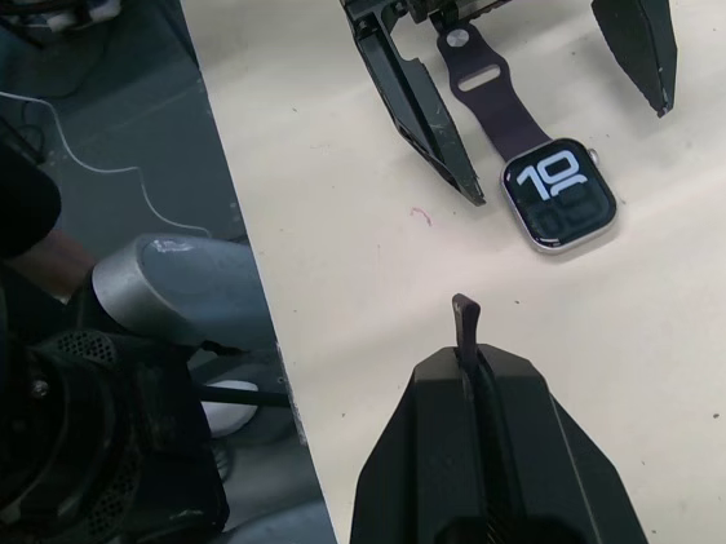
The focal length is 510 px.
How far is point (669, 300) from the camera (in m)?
0.170
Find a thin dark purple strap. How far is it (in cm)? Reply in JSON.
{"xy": [495, 104], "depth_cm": 21.3}
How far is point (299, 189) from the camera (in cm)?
22.5
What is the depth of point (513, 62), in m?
0.222
